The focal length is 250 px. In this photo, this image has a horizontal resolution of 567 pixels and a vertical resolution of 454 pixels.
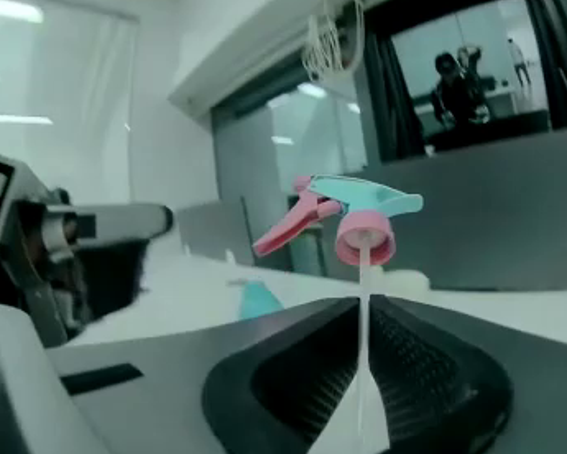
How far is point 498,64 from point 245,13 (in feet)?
3.973

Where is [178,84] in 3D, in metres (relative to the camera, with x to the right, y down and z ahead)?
(-0.733, -0.868, 1.479)

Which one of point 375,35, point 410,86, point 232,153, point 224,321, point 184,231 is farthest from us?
point 232,153

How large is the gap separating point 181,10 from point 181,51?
1.410ft

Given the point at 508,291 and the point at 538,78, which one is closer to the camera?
the point at 508,291

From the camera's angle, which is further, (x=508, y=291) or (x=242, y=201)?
(x=242, y=201)

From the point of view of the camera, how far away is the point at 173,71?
1.585m

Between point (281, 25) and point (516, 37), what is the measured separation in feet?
3.657

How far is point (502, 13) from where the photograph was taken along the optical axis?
21.61 inches

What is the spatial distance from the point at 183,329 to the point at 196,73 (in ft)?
4.585

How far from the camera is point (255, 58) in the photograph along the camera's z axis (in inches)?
44.29

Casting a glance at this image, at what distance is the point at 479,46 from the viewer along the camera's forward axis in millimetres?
703

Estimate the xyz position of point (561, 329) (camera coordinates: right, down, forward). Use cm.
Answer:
(31.7, 15.3, 17.9)

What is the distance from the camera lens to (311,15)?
80.3 centimetres

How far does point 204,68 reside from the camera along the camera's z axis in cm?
128.2

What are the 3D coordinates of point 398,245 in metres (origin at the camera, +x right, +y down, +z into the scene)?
(0.211, 0.042, 0.436)

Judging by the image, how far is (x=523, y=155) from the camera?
0.231m

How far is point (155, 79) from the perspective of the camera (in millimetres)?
1560

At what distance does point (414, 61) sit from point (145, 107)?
1.708 metres

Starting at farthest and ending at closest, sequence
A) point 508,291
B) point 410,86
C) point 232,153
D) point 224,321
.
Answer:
point 232,153 → point 410,86 → point 224,321 → point 508,291

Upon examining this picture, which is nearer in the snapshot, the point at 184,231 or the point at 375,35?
the point at 375,35

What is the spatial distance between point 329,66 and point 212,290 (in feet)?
2.821

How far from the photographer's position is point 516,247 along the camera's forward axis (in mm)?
271
